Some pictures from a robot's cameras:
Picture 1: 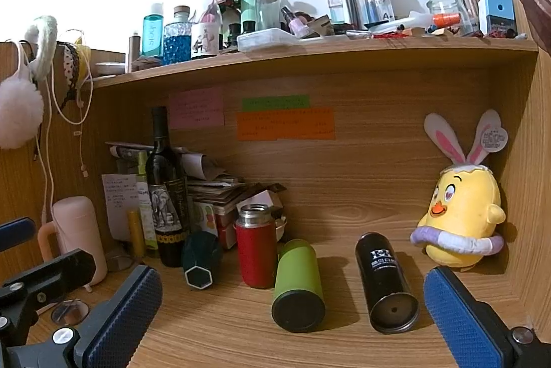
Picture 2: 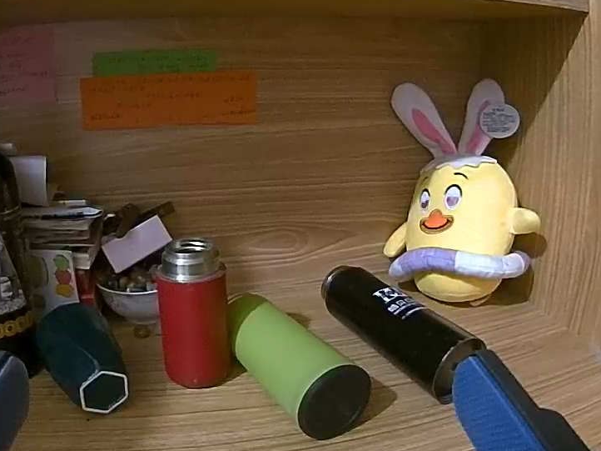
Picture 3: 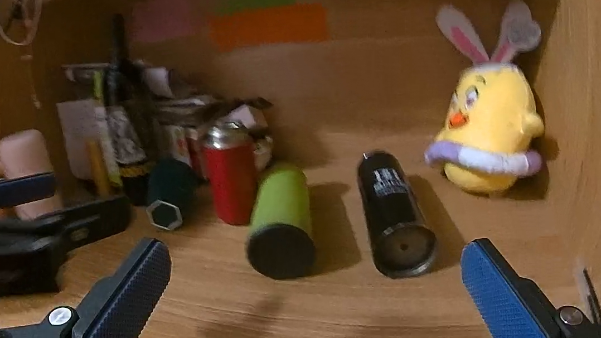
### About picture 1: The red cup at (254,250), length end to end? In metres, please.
0.136 m.

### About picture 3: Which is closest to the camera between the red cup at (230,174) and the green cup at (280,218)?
The green cup.

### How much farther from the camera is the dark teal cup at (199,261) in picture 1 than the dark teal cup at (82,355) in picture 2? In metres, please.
0.066 m.

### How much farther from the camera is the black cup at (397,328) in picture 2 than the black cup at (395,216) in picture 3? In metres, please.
0.128 m.

